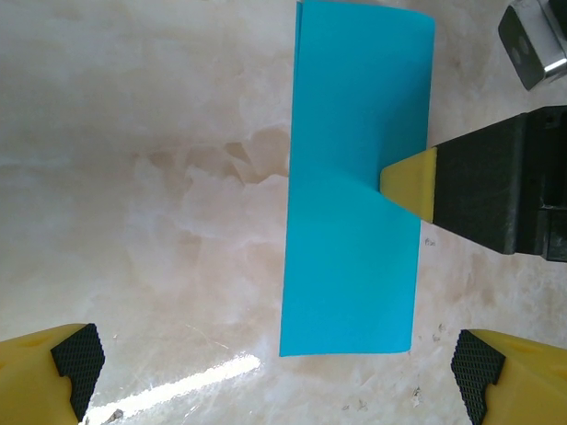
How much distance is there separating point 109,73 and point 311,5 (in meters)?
0.12

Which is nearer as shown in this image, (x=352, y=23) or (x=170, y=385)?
(x=170, y=385)

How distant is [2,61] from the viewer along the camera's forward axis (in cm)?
11.6

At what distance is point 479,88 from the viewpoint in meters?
0.33

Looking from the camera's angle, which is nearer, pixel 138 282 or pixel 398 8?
pixel 138 282

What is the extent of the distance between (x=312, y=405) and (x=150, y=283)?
120mm

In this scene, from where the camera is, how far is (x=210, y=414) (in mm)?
163

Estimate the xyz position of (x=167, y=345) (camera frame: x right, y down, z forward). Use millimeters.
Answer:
(-49, 56, 150)

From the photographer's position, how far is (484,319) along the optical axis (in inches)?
13.30

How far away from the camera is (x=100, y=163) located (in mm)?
134

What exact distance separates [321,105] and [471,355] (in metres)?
0.14

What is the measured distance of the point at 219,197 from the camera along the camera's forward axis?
166 millimetres

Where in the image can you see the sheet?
[354, 173]

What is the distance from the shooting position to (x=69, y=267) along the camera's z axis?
0.419 feet

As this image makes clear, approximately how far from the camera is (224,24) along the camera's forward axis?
0.17m

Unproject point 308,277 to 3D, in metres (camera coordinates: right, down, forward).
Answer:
(0.014, 0.035, 0.196)

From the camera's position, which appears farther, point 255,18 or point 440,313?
point 440,313

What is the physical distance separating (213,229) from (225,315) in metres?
0.04
